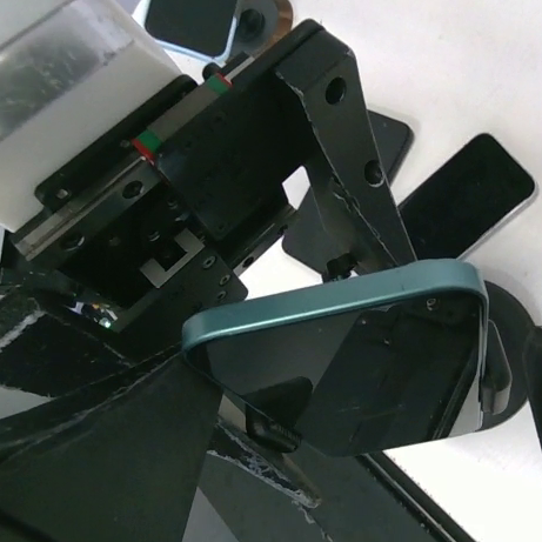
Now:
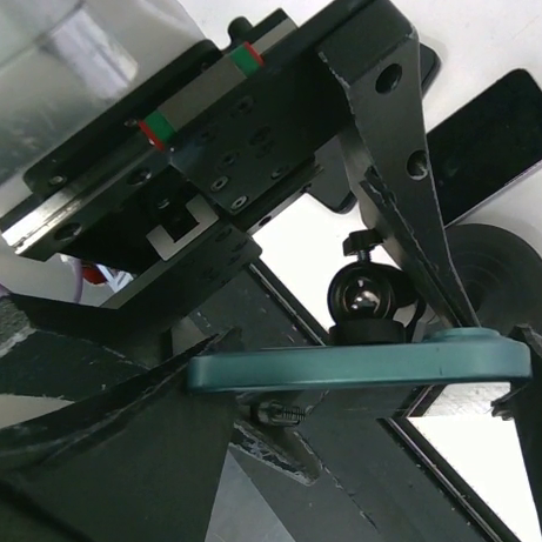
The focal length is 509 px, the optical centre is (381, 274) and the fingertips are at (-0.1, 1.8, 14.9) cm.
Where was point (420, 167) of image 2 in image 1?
[377, 176]
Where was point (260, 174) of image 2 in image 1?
[238, 197]
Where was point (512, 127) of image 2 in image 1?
[482, 184]
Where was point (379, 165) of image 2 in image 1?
[339, 170]
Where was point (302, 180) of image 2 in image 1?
[278, 219]
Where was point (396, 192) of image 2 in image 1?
[358, 197]
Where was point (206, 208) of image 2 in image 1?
[192, 239]
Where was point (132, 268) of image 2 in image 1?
[128, 303]
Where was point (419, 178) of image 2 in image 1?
[376, 185]
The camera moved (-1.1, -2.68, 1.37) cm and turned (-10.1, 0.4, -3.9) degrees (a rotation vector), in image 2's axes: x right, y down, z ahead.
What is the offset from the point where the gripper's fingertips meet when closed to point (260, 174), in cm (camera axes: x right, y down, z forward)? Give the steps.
Same point in image 1: (238, 197)
Lens distortion: small
Without the rotation = (238, 197) rotated by (10.1, -0.4, 3.9) degrees = (237, 91)
Shift in y = 91 − 174 = -83 px
Pixels from centre = 91 − 274 = -183 px
Depth = (focal length × move down − pixels from centre × move ahead) ÷ shift = (509 × (-2.68) − (-183) × 1.37) ÷ (-83) = (-1364.12 − (-250.71)) ÷ (-83) = -1113.41 ÷ (-83) = 13.4 cm
Right of the camera = (x − centre x) × depth ÷ focal length = (260 − 381) × 13.4 ÷ 509 = -3.2 cm
Down from the camera = (y − centre y) × depth ÷ focal length = (174 − 274) × 13.4 ÷ 509 = -2.6 cm
Offset = (right, down, depth) − fingertips = (-3.2, -2.6, 13.4) − (-0.1, 1.8, 14.9) = (-3.1, -4.4, -1.5) cm
Between the fingers? no
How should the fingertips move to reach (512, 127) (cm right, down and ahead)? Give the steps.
Same point in image 1: (482, 184)
Lens distortion: small
Without the rotation = (482, 184) rotated by (10.1, -0.4, 3.9) degrees = (492, 95)
Shift in y = 95 − 127 = -32 px
Pixels from centre = 95 − 274 = -179 px
Depth = (focal length × move down − pixels from centre × move ahead) ÷ shift = (509 × (-2.68) − (-179) × 1.37) ÷ (-32) = (-1364.12 − (-245.23)) ÷ (-32) = -1118.89 ÷ (-32) = 35.0 cm
Right of the camera = (x − centre x) × depth ÷ focal length = (512 − 381) × 35.0 ÷ 509 = 9.0 cm
Down from the camera = (y − centre y) × depth ÷ focal length = (127 − 274) × 35.0 ÷ 509 = -10.1 cm
Offset = (right, down, depth) − fingertips = (9.0, -10.1, 35.0) − (-0.1, 1.8, 14.9) = (9.1, -11.9, 20.1) cm
Between the fingers? no
